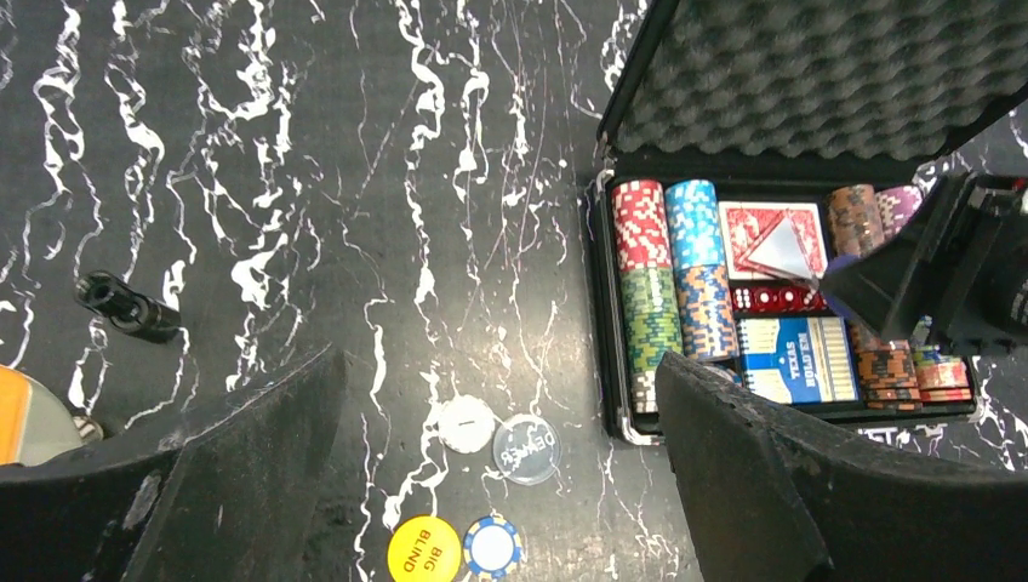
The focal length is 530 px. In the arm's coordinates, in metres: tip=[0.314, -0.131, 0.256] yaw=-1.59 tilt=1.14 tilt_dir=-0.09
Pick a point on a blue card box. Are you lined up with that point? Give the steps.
Blue card box: at (793, 359)
Where the gripper would land, going straight down: (446, 405)
Gap right in the image: about 0.260 m
Gap up in the image: about 0.035 m
Image right, in the arm's axes = (cos(yaw), sin(yaw)) = (cos(-1.59), sin(-1.59)) = (-0.019, -1.000)
Image up, in the arm's axes = (-sin(yaw), cos(yaw)) = (1.000, -0.019)
Move = gap right * image right + gap up * image up = 0.260 * (-0.019, -1.000) + 0.035 * (1.000, -0.019) = (0.030, -0.261) m
New position = tip + move = (0.314, -0.131) + (0.030, -0.261) = (0.344, -0.392) m
Length of the move = sqrt(0.030^2 + (-0.261)^2) = 0.263 m
Lined up (within 0.02 m)? 0.263 >= 0.02, so no
